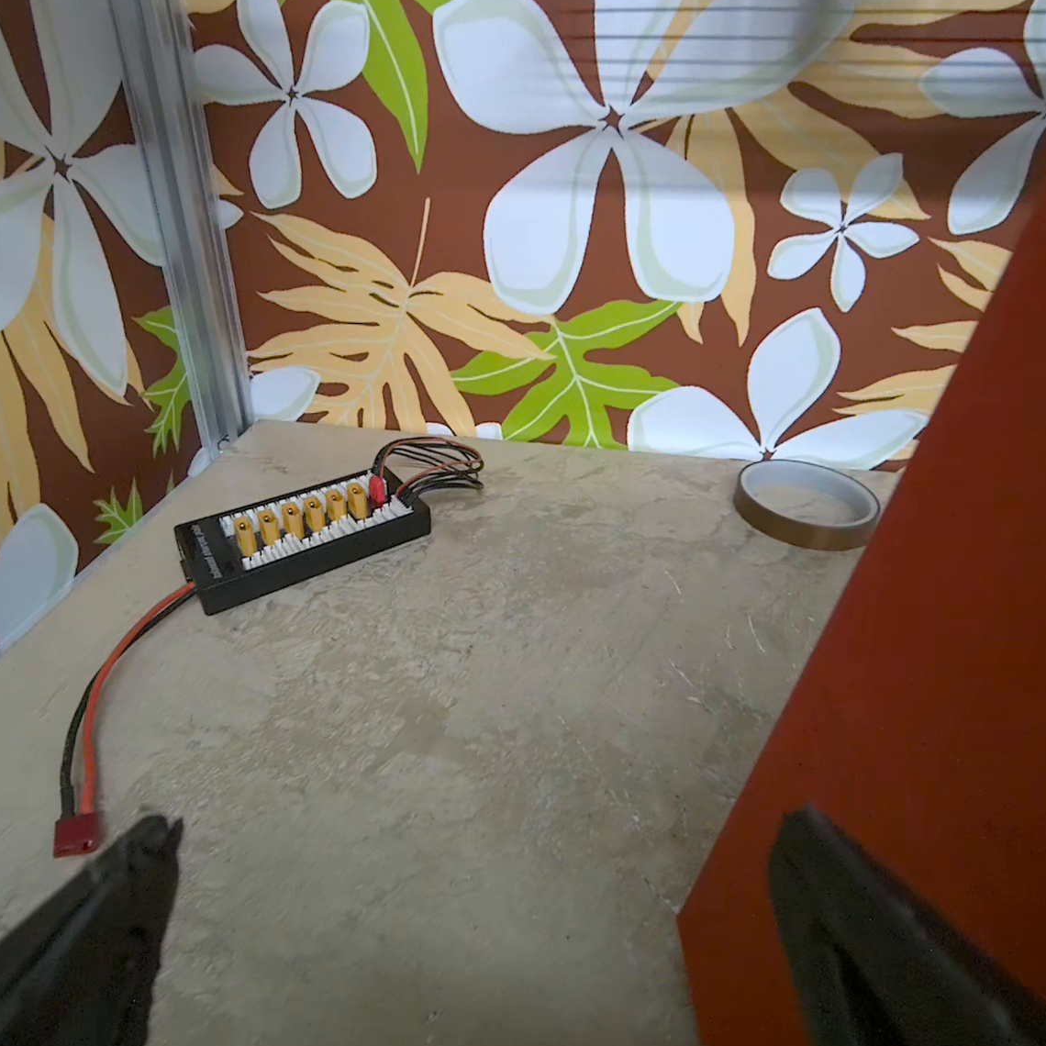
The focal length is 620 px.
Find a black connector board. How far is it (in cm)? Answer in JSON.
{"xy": [234, 575], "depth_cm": 32.9}
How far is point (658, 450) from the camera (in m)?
0.53
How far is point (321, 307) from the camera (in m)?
0.52
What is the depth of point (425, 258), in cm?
48.8
